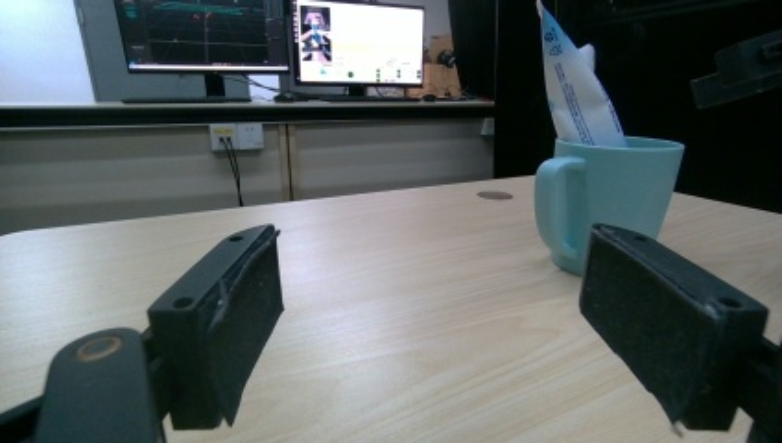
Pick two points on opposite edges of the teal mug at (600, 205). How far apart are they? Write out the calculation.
Actual size ≈ 9.6 cm
Edges: (535, 205), (666, 205)
Size in pixels = 666 - 535 = 131 px
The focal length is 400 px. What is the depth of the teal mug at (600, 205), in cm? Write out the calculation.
Depth = focal length × actual size / size in pixels = 400 × 9.6 / 131 = 29.3 cm
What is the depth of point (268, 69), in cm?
163.6
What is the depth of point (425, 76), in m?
2.116
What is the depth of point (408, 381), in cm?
19.7
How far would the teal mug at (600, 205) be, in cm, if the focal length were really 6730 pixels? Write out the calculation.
Depth = focal length × actual size / size in pixels = 6730 × 9.6 / 131 = 493.2 cm
